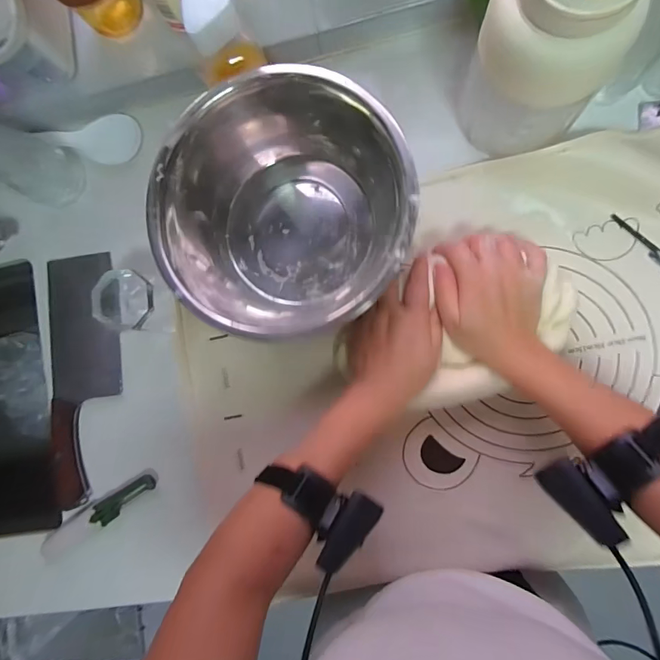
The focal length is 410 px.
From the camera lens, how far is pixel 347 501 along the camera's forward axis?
0.367 metres

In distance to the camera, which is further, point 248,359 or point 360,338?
point 248,359

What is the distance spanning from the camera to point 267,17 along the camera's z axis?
18.66 inches

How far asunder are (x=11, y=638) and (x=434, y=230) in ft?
2.757

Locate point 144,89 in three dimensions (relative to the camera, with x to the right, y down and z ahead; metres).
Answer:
(-0.263, -0.341, 0.582)

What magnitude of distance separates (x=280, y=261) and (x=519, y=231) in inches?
10.48

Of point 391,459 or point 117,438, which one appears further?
point 117,438

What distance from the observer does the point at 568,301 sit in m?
0.402

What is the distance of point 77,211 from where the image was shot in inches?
21.72

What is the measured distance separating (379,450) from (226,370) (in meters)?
0.198

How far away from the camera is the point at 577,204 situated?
425mm

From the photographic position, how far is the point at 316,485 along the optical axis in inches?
14.02

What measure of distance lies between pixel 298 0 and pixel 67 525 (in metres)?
0.663

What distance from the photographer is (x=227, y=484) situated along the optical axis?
482 mm

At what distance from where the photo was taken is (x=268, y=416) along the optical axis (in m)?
0.479

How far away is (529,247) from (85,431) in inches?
21.39

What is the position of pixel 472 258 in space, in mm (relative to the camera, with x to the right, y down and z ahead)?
(134, -67, 385)

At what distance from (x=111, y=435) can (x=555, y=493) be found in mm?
486

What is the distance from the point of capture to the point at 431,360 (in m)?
0.399

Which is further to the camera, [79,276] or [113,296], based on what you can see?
[79,276]

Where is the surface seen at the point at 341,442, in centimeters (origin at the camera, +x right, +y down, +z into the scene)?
(1.0, 10.0, 36.9)
